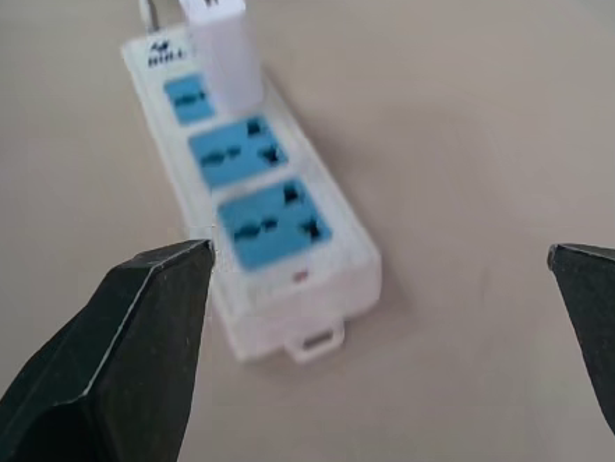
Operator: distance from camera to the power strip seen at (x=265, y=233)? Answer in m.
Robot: The power strip seen at (x=265, y=233) sits about 0.190 m away.
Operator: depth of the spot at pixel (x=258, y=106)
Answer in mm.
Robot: About 232 mm from the camera.
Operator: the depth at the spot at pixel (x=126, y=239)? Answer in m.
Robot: Somewhere near 0.216 m.
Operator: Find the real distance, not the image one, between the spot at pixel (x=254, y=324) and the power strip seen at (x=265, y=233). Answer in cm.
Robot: Roughly 3.2 cm in a straight line.
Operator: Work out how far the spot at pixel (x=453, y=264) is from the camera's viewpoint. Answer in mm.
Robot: The spot at pixel (x=453, y=264) sits about 202 mm away.
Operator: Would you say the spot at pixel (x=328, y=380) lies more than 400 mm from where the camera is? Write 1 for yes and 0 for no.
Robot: 0
